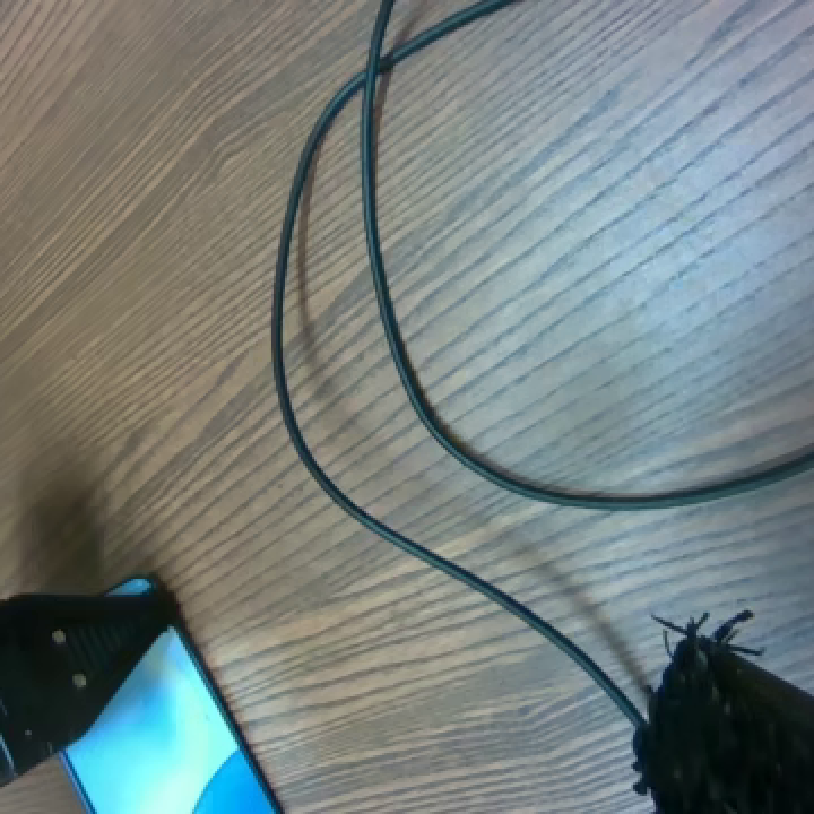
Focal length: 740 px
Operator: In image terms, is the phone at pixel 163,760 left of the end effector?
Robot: Yep
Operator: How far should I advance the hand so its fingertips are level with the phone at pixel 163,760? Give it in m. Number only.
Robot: 0.19
